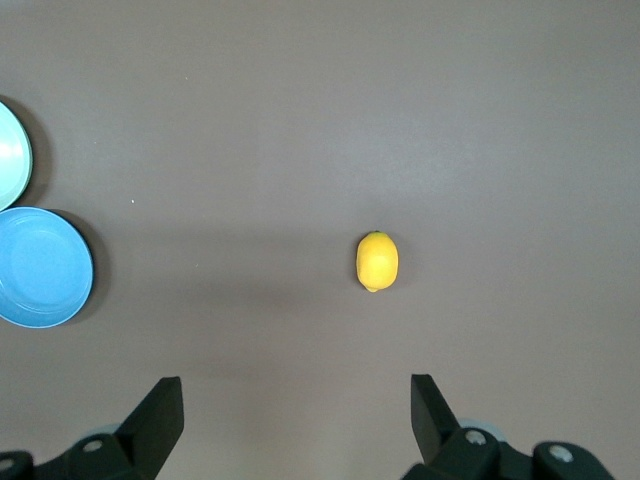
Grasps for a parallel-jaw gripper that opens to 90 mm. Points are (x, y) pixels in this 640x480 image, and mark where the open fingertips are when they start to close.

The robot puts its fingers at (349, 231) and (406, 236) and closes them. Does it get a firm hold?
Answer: No

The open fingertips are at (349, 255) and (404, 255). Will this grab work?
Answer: Yes

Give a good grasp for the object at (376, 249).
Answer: [[350, 261], [402, 261]]

